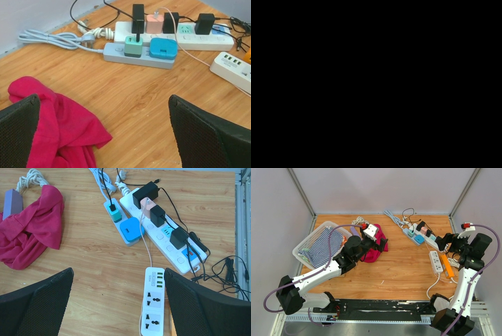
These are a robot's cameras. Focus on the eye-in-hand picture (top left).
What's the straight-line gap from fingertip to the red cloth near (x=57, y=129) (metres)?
0.243 m, roughly.
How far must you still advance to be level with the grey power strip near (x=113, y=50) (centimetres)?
Approximately 31.0 cm.
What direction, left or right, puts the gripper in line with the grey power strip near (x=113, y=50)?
My answer: right.
